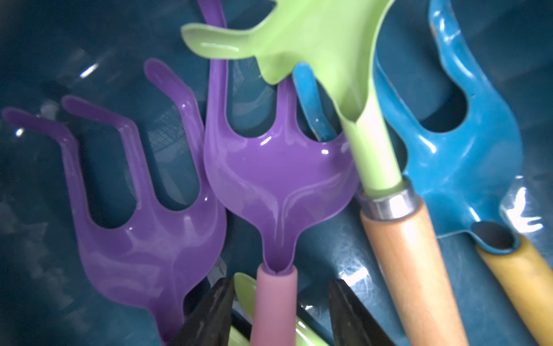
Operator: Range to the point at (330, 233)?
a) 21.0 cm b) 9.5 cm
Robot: b
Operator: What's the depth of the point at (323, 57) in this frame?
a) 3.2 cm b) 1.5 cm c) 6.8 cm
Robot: c
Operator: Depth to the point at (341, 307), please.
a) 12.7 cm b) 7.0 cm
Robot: b
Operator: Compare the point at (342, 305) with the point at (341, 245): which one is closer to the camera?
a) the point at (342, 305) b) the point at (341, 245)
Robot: a
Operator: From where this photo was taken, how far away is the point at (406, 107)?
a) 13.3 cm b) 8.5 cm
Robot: b
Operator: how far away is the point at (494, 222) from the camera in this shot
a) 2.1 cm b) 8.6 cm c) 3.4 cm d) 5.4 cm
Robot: b
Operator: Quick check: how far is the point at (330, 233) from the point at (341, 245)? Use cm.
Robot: 0.8 cm
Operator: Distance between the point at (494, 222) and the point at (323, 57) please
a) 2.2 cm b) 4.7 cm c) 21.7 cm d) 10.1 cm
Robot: d
